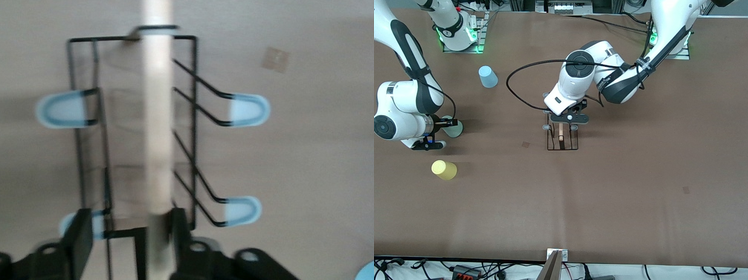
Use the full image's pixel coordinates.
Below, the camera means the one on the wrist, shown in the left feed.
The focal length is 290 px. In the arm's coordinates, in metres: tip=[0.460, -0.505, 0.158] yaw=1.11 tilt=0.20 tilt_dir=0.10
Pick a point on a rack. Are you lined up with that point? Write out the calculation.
Rack: at (134, 142)
Going straight down, the gripper lands at: (125, 133)
Offset right in the image ≈ 0.009 m
Offset up in the image ≈ -0.010 m
Image right, in the arm's axes = (cos(yaw), sin(yaw)) = (cos(1.11), sin(1.11)) = (0.445, 0.896)
Image up, in the arm's axes = (-sin(yaw), cos(yaw)) = (-0.896, 0.445)
Move = offset right × image right + offset up × image up = 0.009 × (0.445, 0.896) + (-0.010) × (-0.896, 0.445) = (0.013, 0.004) m
New position = tip + move = (0.460, -0.505) + (0.013, 0.004) = (0.473, -0.501) m
Distance to move = √(0.013² + 0.004²) = 0.014 m
Lined up (within 0.02 m)? 0.014 < 0.02, so yes
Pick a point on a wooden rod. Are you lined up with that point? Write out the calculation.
Wooden rod: at (155, 112)
Going straight down, the gripper lands at: (125, 133)
Offset right in the image ≈ 0.014 m
Offset up in the image ≈ 0.066 m
Image right, in the arm's axes = (cos(yaw), sin(yaw)) = (cos(1.11), sin(1.11)) = (0.445, 0.896)
Image up, in the arm's axes = (-sin(yaw), cos(yaw)) = (-0.896, 0.445)
Move = offset right × image right + offset up × image up = 0.014 × (0.445, 0.896) + 0.066 × (-0.896, 0.445) = (-0.053, 0.042) m
New position = tip + move = (0.460, -0.505) + (-0.053, 0.042) = (0.407, -0.463) m
Distance to move = √((-0.053)² + 0.042²) = 0.068 m
Lined up (within 0.02 m)? 0.068 ≥ 0.02, so no
